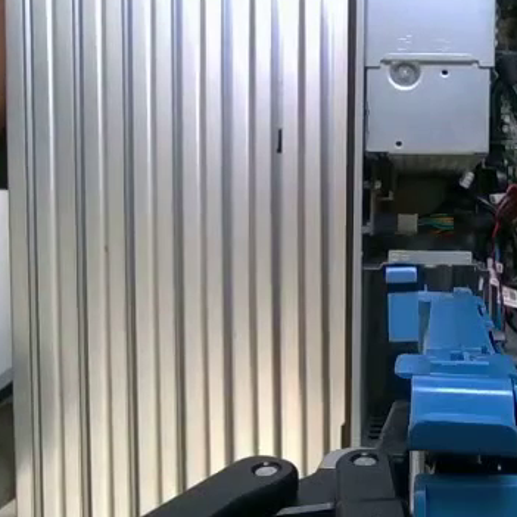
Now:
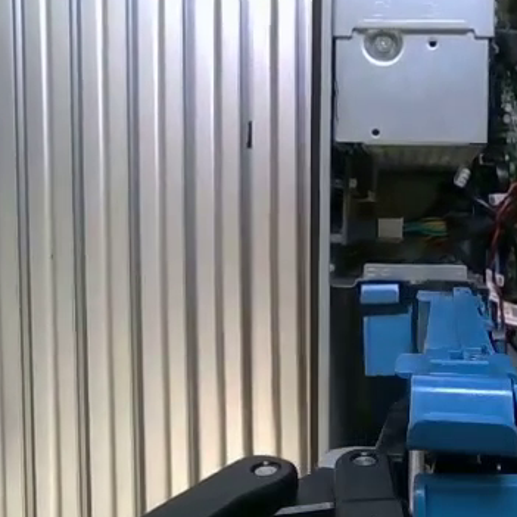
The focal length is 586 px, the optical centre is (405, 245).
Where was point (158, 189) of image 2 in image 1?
[199, 189]
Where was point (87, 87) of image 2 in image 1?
[137, 100]
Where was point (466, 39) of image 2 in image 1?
[471, 68]
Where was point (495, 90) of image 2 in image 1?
[496, 104]
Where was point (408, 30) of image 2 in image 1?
[425, 61]
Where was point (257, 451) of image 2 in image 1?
[285, 420]
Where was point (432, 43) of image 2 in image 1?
[444, 72]
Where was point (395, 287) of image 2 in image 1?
[413, 270]
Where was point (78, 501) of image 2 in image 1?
[129, 464]
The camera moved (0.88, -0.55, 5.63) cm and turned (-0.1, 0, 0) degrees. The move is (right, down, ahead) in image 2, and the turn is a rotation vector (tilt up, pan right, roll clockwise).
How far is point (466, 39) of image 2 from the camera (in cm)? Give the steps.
Same point in image 1: (471, 68)
Lens distortion: small
Without the rotation = (471, 68) rotated by (0.1, 0, 0) degrees = (471, 67)
Shift in y = 67 - 39 = 28 px
Pixels from centre = 67 - 245 = -178 px
Depth = (focal length · move down - pixels from centre · move ahead) / shift = (586 · (-0.55) - (-178) · 5.63) / 28 = (-322.3 - (-1002.14)) / 28 = 679.84 / 28 = 24.3 cm
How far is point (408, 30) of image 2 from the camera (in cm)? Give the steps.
Same point in image 1: (425, 61)
Lens distortion: small
Without the rotation = (425, 61) rotated by (0.1, 0, 0) degrees = (425, 60)
Shift in y = 60 - 30 = 30 px
Pixels from centre = 60 - 245 = -185 px
Depth = (focal length · move down - pixels from centre · move ahead) / shift = (586 · (-0.55) - (-185) · 5.63) / 30 = (-322.3 - (-1041.55)) / 30 = 719.25 / 30 = 24.0 cm
